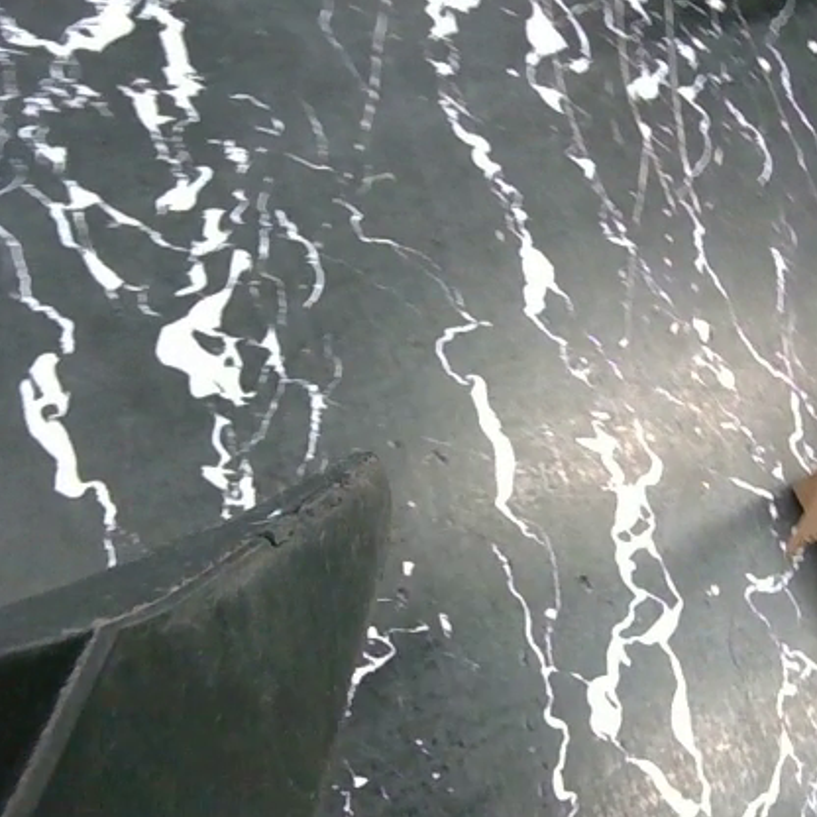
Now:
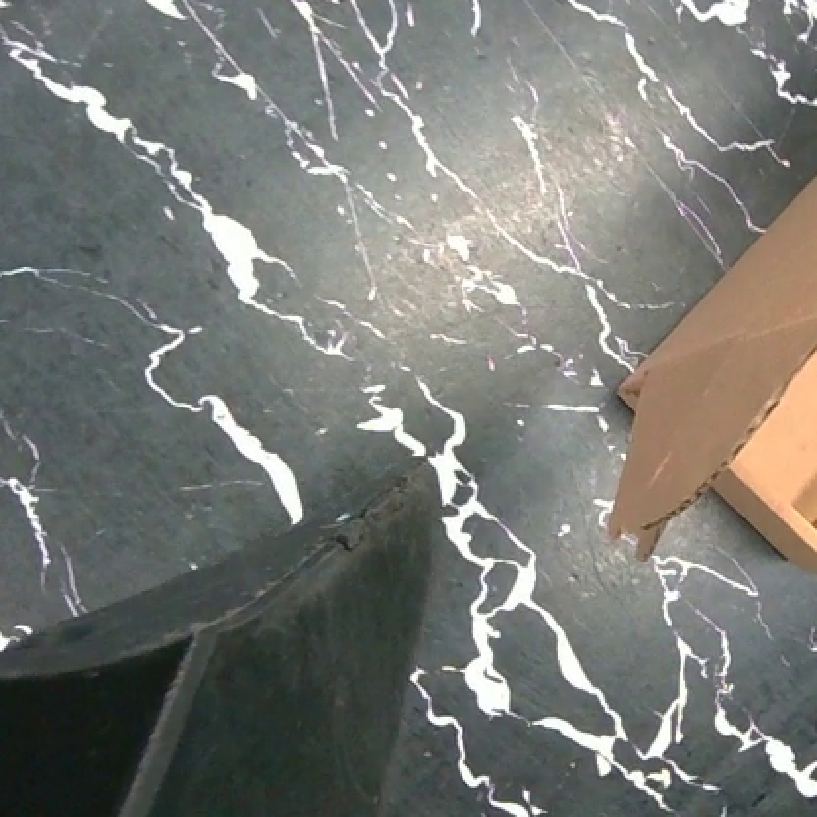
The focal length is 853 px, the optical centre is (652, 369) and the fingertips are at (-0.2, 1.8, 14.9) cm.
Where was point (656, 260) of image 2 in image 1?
out of view
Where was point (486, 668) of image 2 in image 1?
[608, 690]
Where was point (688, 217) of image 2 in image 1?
out of view
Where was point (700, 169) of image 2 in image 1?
out of view
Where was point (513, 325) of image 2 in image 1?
[724, 403]
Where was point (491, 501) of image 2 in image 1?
[661, 542]
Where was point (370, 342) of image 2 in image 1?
[609, 378]
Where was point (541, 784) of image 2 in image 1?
out of view
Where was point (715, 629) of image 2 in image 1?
out of view
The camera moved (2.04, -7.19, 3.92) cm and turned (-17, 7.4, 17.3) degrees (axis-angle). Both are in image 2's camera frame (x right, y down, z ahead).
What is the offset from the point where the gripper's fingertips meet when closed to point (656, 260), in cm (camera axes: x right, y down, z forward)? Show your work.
Same point in image 1: out of view, so can't triangulate
Estimated depth ≈ 30.0 cm
Right of the camera = (x - centre x) · depth / focal length = (656 - 652) · 30.0 / 853 = 0.1 cm
Down from the camera = (y - centre y) · depth / focal length = (260 - 369) · 30.0 / 853 = -3.8 cm
Offset = (right, down, depth) - fingertips = (0.1, -3.8, 30.0) - (-0.2, 1.8, 14.9) = (0.3, -5.6, 15.1) cm
Would the fingertips close on that exact spot? no
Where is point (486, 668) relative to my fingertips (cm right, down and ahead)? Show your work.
Same point in image 1: (608, 690)
Lens distortion: small
Without the rotation = (608, 690) rotated by (17, -7.4, -17.3) degrees = (559, 442)
Disparity in y = 442 - 668 = -226 px
Pixels from centre = 442 - 369 = 73 px
Depth = (focal length · move down - pixels from centre · move ahead) / disparity = (853 · (-7.19) - 73 · 3.92) / (-226) = (-6133.07 - 286.16) / (-226) = -6419.23 / (-226) = 28.4 cm
Right of the camera = (x - centre x) · depth / focal length = (486 - 652) · 28.4 / 853 = -5.5 cm
Down from the camera = (y - centre y) · depth / focal length = (668 - 369) · 28.4 / 853 = 10.0 cm
Offset = (right, down, depth) - fingertips = (-5.5, 10.0, 28.4) - (-0.2, 1.8, 14.9) = (-5.3, 8.2, 13.5) cm
Would the fingertips close on that exact spot? no
